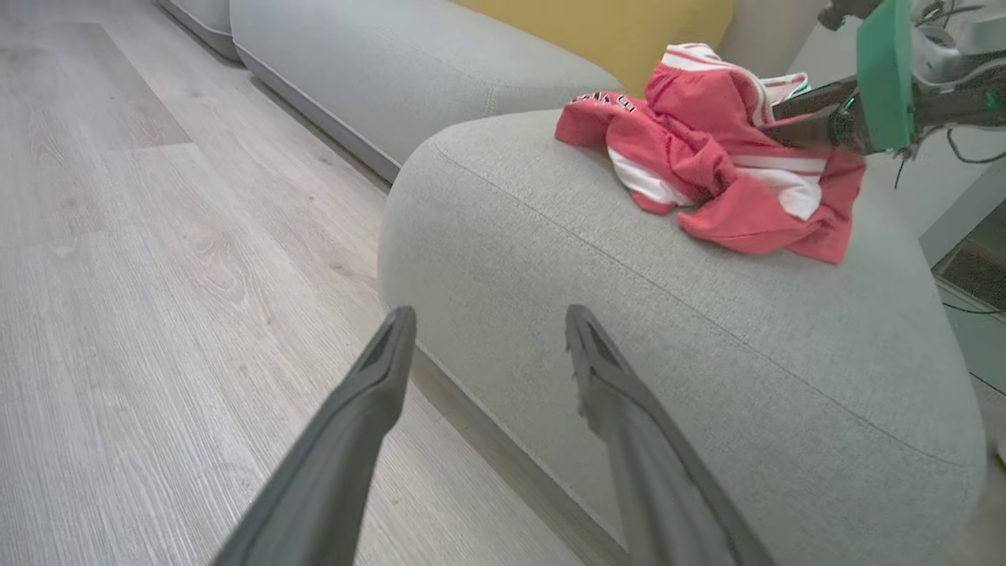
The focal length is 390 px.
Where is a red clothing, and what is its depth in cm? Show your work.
Pixel: (693, 152)
Endpoints: (572, 102), (858, 190)
Size in pixels = √((858 − 572)² + (190 − 102)²) = 299 px
Actual size ≈ 23.5 cm
Depth = focal length × actual size ÷ size in pixels = 390 × 23.5 ÷ 299 = 30.7 cm
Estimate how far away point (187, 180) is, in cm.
77.8
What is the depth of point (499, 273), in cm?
33.8
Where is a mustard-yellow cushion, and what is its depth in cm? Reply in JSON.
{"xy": [619, 34], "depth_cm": 98.5}
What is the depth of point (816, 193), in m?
0.28
